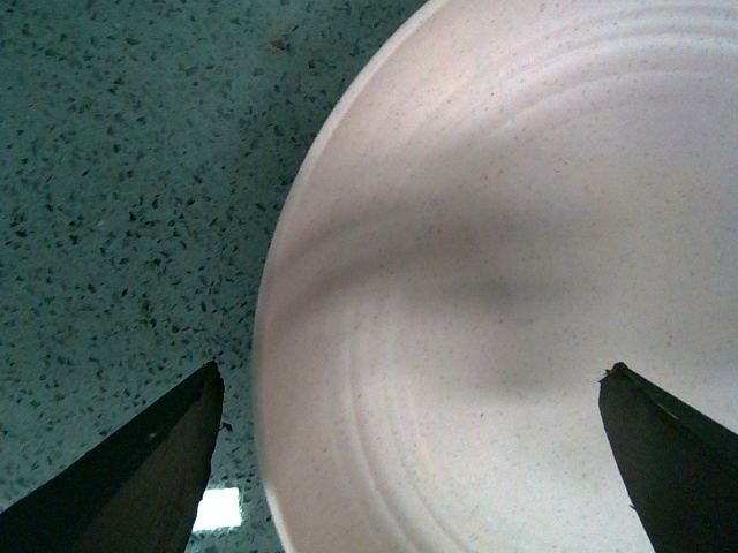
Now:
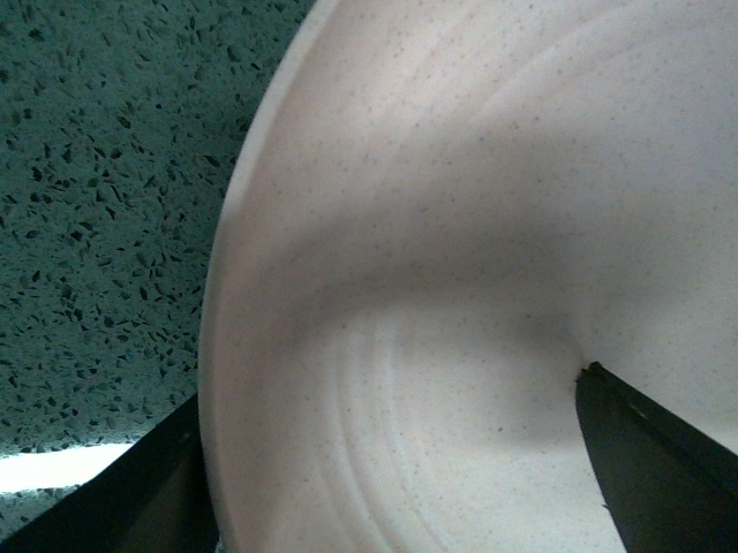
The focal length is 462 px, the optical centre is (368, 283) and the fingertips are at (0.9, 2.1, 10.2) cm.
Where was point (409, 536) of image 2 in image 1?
[409, 507]
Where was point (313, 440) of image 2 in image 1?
[330, 415]
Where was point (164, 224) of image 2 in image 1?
[222, 253]
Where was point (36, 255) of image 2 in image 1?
[126, 276]
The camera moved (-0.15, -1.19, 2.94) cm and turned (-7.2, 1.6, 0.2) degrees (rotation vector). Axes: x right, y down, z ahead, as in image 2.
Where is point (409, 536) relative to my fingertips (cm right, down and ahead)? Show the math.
Same point in image 1: (409, 507)
Lens distortion: small
Corrected for the turn = (409, 507) rotated by (7.2, -1.6, -0.2) degrees = (395, 439)
Parallax in y = 439 - 536 = -97 px
Pixels from centre = 439 - 283 = 156 px
Depth = (focal length * move down - pixels from centre * move ahead) / parallax = (462 * (-1.19) - 156 * 2.94) / (-97) = (-549.78 - 458.64) / (-97) = -1008.42 / (-97) = 10.4 cm
Right of the camera = (x - centre x) * depth / focal length = (409 - 368) * 10.4 / 462 = 0.9 cm
Down from the camera = (y - centre y) * depth / focal length = (536 - 283) * 10.4 / 462 = 5.7 cm
From the fingertips = (right, down, depth) - fingertips = (0.9, 5.7, 10.4) - (0.9, 2.1, 10.2) = (0.0, 3.6, 0.2) cm
Would closing now pinch that exact spot? no
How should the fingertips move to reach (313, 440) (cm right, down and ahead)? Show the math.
Same point in image 1: (330, 415)
Lens distortion: small
Corrected for the turn = (330, 415) rotated by (7.2, -1.6, -0.2) degrees = (319, 354)
Parallax in y = 354 - 440 = -86 px
Pixels from centre = 354 - 283 = 71 px
Depth = (focal length * move down - pixels from centre * move ahead) / parallax = (462 * (-1.19) - 71 * 2.94) / (-86) = (-549.78 - 208.74) / (-86) = -758.52 / (-86) = 8.8 cm
Right of the camera = (x - centre x) * depth / focal length = (313 - 368) * 8.8 / 462 = -1.0 cm
Down from the camera = (y - centre y) * depth / focal length = (440 - 283) * 8.8 / 462 = 3.0 cm
From the fingertips = (right, down, depth) - fingertips = (-1.0, 3.0, 8.8) - (0.9, 2.1, 10.2) = (-1.9, 0.9, -1.4) cm
Would closing now pinch that exact spot? yes
